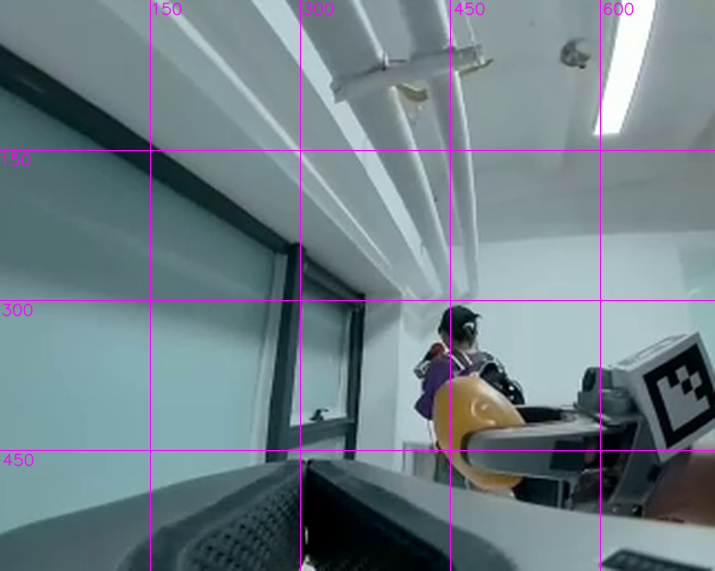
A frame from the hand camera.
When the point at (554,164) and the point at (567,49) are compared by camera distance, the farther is the point at (554,164).
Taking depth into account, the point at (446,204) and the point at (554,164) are 1.17 m apart.
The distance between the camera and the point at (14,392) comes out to 0.49 m.
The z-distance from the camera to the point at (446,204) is 3.54 m.
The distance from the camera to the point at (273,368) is 1.41 m.
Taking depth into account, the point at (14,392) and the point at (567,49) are 2.92 m apart.
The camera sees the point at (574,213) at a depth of 3.02 m.
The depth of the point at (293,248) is 1.56 m.
